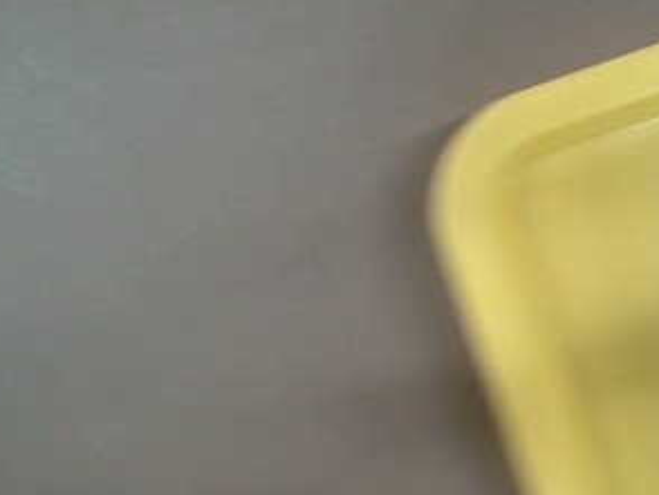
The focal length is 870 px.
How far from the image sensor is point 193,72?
0.302 meters

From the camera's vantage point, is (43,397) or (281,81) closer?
(281,81)

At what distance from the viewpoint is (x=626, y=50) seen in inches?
11.17

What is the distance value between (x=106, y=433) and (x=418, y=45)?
17.5 cm

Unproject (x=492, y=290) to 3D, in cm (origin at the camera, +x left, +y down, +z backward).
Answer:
(-5.2, 1.4, -27.4)

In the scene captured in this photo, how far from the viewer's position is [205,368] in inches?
12.43

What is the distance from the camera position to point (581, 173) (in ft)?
0.953

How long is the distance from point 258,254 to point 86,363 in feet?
0.241

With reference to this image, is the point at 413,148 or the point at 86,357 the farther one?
the point at 86,357

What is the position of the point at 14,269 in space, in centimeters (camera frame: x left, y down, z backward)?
(10.6, 0.8, -31.8)

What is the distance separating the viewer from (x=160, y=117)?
12.01 inches

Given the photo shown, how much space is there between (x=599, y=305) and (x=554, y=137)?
0.211 feet

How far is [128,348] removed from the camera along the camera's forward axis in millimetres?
318

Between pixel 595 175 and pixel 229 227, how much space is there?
0.127 metres

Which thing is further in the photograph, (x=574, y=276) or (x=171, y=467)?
(x=171, y=467)

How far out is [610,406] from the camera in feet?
0.988

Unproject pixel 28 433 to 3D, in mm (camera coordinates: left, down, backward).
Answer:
(106, 67, -327)

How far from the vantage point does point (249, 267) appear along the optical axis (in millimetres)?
309

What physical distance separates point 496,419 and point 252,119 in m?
0.135

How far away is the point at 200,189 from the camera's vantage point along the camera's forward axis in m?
0.307

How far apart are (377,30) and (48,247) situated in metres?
0.135
